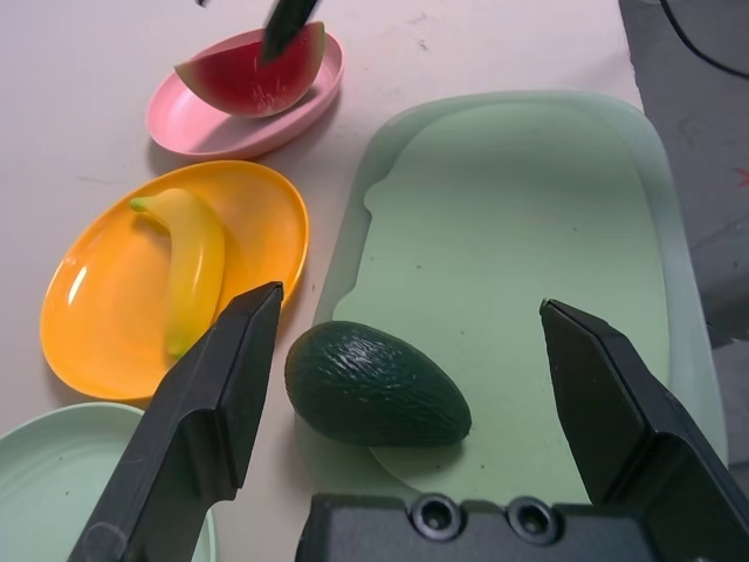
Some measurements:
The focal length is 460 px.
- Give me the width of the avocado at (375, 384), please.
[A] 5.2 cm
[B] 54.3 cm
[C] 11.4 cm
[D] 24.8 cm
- [A] 5.2 cm
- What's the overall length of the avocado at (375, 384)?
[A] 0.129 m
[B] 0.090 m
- [B] 0.090 m
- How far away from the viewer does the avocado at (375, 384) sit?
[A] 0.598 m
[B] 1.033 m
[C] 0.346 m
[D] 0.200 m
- [D] 0.200 m
